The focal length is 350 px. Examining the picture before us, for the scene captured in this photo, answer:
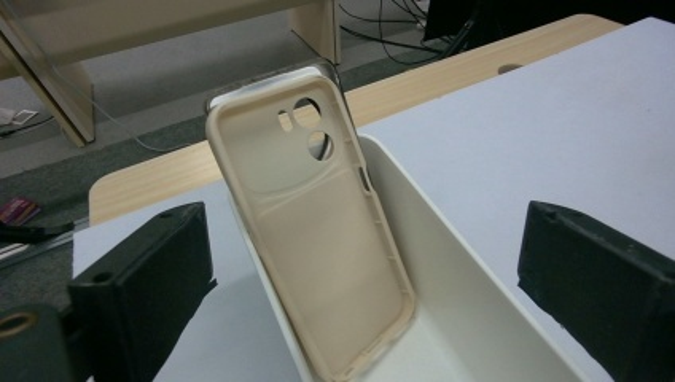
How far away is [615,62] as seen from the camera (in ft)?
1.456

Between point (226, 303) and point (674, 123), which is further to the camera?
point (674, 123)

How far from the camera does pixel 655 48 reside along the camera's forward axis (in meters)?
0.459

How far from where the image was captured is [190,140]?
4.853 feet

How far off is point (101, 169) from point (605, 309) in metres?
1.667

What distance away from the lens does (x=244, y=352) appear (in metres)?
0.232

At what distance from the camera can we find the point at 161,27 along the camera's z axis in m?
1.369

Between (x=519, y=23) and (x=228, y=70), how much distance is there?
1.394 m

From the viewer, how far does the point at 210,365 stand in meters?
0.228

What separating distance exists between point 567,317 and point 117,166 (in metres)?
1.631

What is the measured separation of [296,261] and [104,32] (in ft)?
5.033

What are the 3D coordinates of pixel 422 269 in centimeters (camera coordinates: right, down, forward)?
(5.3, 4.9, 21.5)

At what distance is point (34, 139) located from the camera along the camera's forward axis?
1542mm

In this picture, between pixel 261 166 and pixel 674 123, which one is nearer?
pixel 261 166

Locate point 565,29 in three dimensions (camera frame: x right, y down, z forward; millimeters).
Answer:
(373, -265, 559)

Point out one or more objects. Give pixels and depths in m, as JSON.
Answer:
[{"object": "white bin", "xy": [454, 263], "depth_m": 0.177}, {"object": "beige phone case", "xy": [319, 239], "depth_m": 0.204}]

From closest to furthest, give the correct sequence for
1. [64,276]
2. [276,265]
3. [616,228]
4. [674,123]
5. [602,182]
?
[276,265] → [616,228] → [602,182] → [674,123] → [64,276]

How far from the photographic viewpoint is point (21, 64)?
119.6cm
